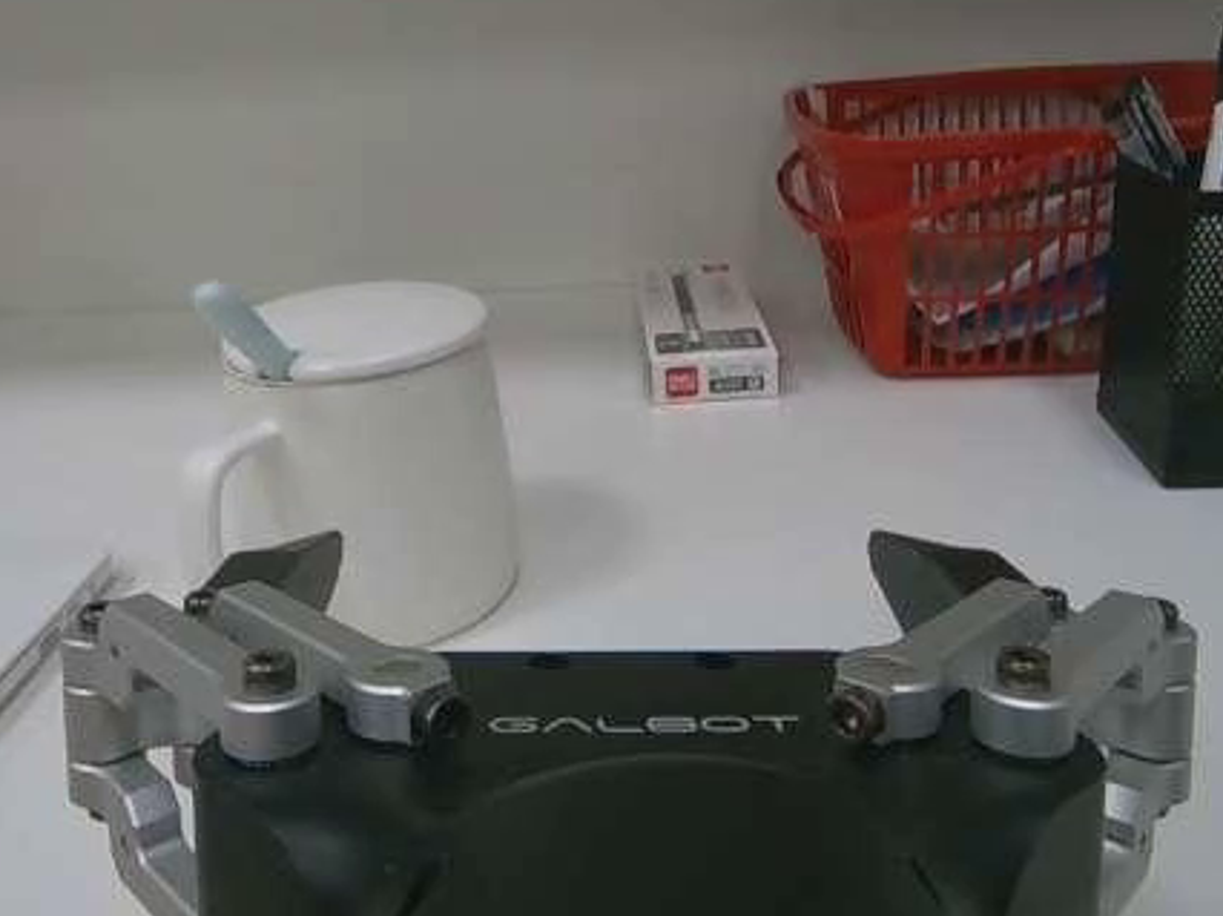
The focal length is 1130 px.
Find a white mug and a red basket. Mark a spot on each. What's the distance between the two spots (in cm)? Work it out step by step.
White mug: at (377, 443), depth: about 32.9 cm
Red basket: at (957, 190), depth: about 46.6 cm
Gap across the image: about 23.5 cm
Depth gap = 46.6 - 32.9 = 13.7 cm
Total distance = sqrt(gap across the image^2 + depth gap^2) = sqrt(23.5^2 + 13.7^2) = 27.2 cm
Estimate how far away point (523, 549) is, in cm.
40.2
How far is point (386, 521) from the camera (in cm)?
33.4
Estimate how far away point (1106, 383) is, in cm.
45.6
